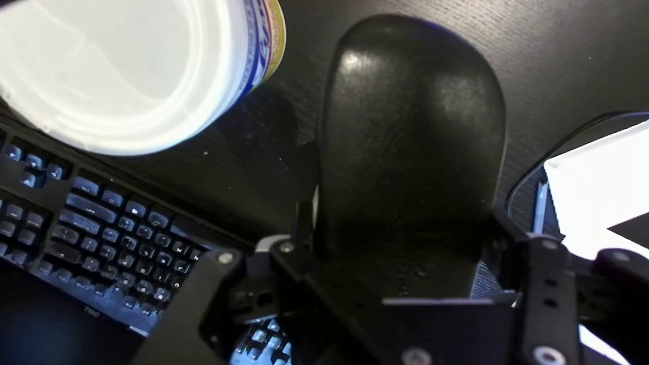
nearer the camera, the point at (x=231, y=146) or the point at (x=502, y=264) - The point at (x=502, y=264).
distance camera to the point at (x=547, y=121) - 14.7 inches.
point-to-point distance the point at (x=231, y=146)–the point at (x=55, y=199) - 7.2 inches.
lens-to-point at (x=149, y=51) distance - 5.8 inches.
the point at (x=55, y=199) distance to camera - 14.6 inches.
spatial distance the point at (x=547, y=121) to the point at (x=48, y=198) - 19.9 inches.
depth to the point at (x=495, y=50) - 13.7 inches.
